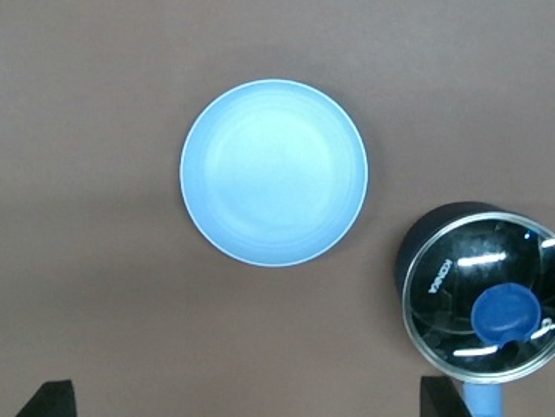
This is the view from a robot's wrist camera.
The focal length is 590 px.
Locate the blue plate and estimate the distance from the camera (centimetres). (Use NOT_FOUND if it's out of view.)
x=273, y=174, 64.1cm
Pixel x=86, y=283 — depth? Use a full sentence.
The estimated depth of pixel x=86, y=283 from the camera is 67.4cm.
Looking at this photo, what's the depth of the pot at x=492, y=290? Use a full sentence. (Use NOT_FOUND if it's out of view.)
The depth of the pot at x=492, y=290 is 55.4cm.
